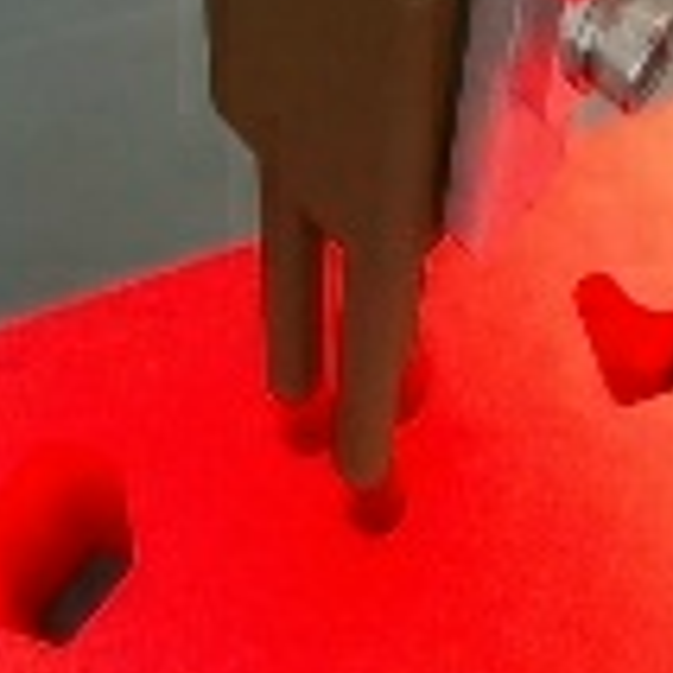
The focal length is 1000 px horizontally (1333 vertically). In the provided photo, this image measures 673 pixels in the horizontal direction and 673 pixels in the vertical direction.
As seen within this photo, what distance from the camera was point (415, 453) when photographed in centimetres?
21.5

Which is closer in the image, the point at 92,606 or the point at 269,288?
the point at 269,288

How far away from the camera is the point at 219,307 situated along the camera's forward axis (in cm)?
23.1

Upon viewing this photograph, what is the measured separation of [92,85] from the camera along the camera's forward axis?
326mm

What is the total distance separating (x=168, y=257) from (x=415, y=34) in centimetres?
19.3

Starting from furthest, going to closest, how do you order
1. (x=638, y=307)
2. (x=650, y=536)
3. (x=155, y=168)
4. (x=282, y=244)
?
1. (x=155, y=168)
2. (x=638, y=307)
3. (x=650, y=536)
4. (x=282, y=244)

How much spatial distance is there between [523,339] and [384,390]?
0.074 meters

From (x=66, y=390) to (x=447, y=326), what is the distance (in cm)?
8.7

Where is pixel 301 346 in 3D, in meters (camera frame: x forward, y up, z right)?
(0.176, -0.001, -0.006)

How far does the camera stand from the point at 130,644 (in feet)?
0.658

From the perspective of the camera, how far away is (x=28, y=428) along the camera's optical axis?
8.68 inches

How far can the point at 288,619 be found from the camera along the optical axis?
202 millimetres

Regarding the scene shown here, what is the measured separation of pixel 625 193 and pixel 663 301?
2.4 centimetres

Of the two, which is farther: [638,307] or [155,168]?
[155,168]

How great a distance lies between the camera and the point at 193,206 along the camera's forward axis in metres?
0.305

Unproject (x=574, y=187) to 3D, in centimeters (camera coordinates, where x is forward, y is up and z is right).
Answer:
(24.1, 2.7, 5.7)

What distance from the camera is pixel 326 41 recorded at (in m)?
0.124

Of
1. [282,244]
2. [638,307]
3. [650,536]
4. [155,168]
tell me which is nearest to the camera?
[282,244]

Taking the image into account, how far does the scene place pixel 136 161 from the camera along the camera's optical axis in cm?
31.2

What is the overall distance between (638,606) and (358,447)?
68mm

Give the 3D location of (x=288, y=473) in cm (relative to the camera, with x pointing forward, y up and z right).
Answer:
(21.4, -2.2, -1.0)
